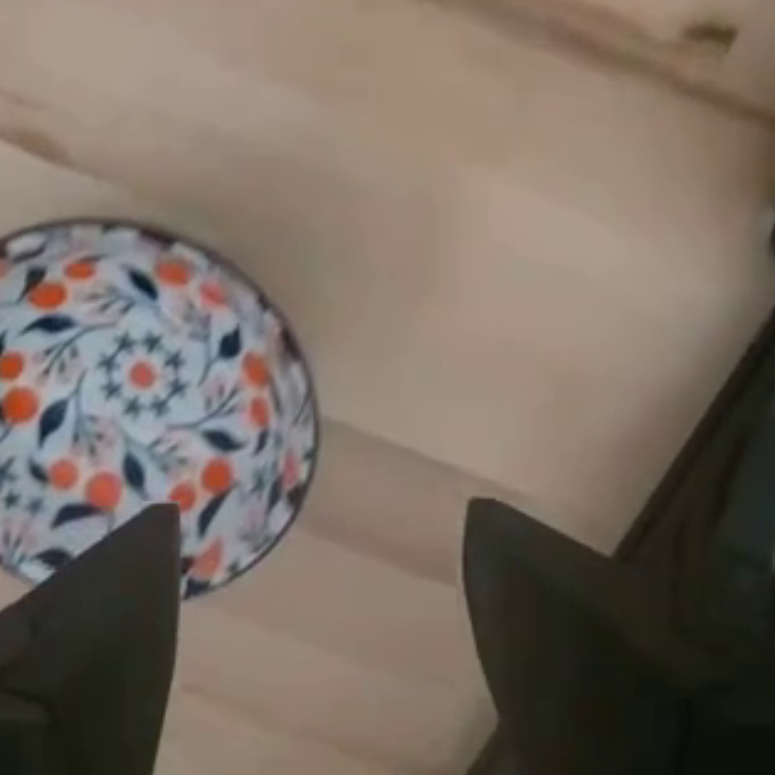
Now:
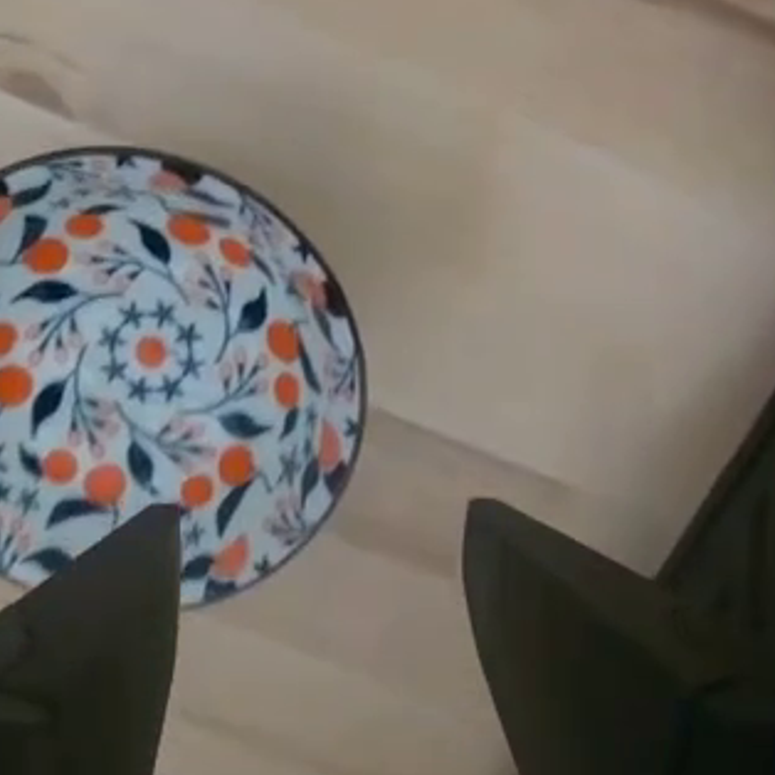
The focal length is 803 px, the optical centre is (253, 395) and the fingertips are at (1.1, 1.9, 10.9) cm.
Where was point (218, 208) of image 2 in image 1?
[192, 263]
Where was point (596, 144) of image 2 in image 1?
[543, 195]
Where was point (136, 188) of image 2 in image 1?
[122, 246]
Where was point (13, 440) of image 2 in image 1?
[22, 453]
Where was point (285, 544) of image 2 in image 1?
[252, 550]
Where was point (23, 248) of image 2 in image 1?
[27, 290]
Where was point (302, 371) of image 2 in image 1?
[271, 398]
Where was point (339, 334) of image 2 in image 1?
[295, 375]
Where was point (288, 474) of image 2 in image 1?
[258, 487]
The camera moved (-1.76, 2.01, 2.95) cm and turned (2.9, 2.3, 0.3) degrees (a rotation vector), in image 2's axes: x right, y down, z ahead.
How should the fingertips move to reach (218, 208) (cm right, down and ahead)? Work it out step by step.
In image 1: (192, 263)
Lens distortion: small
Without the rotation = (192, 263) rotated by (-2.9, -2.3, -0.3) degrees = (159, 304)
Shift in y = 304 - 208 = 96 px
Pixels from centre = 304 - 395 = -91 px
Depth = (focal length * move down - pixels from centre * move ahead) / shift = (803 * 2.01 - (-91) * 2.95) / 96 = (1614.03 - (-268.45)) / 96 = 1882.48 / 96 = 19.6 cm
Right of the camera = (x - centre x) * depth / focal length = (218 - 253) * 19.6 / 803 = -0.9 cm
Down from the camera = (y - centre y) * depth / focal length = (208 - 395) * 19.6 / 803 = -4.6 cm
From the fingertips = (right, down, depth) - fingertips = (-0.9, -4.6, 19.6) - (1.1, 1.9, 10.9) = (-2.0, -6.5, 8.7) cm
Between the fingers? no
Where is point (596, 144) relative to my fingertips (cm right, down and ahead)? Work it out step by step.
In image 1: (543, 195)
Lens distortion: small
Without the rotation = (543, 195) rotated by (-2.9, -2.3, -0.3) degrees = (503, 239)
Shift in y = 239 - 144 = 95 px
Pixels from centre = 239 - 395 = -156 px
Depth = (focal length * move down - pixels from centre * move ahead) / shift = (803 * 2.01 - (-156) * 2.95) / 95 = (1614.03 - (-460.2)) / 95 = 2074.23 / 95 = 21.8 cm
Right of the camera = (x - centre x) * depth / focal length = (596 - 253) * 21.8 / 803 = 9.3 cm
Down from the camera = (y - centre y) * depth / focal length = (144 - 395) * 21.8 / 803 = -6.8 cm
From the fingertips = (right, down, depth) - fingertips = (9.3, -6.8, 21.8) - (1.1, 1.9, 10.9) = (8.2, -8.7, 10.9) cm
Between the fingers? no
